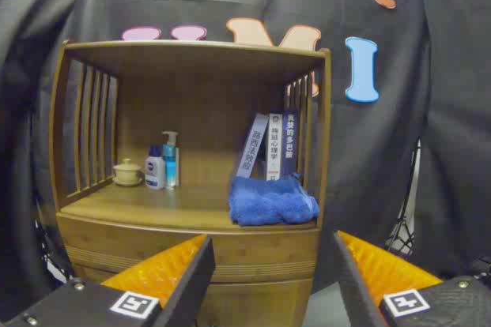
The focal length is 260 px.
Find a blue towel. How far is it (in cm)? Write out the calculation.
Position in the image: (265, 201)
Edges: (228, 201), (314, 199)
Span in pixels = sqrt((314 - 228)**2 + (201 - 199)**2) = 86 px
True span ~ 16.4 cm
Distance = focal length * true span / span in pixels = 260 * 16.4 / 86 = 49.6 cm
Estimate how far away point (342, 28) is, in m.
0.942
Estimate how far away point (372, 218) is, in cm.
110.1
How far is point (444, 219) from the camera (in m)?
0.976
